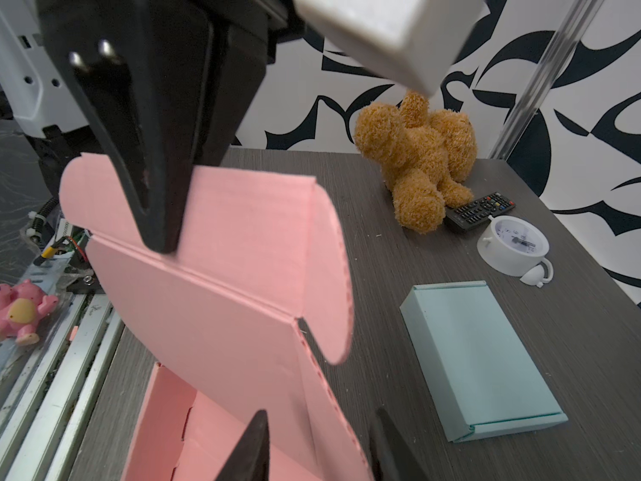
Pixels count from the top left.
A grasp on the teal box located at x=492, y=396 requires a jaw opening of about four inches.
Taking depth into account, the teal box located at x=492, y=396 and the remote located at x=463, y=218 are twelve inches apart.
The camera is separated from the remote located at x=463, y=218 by nineteen inches.
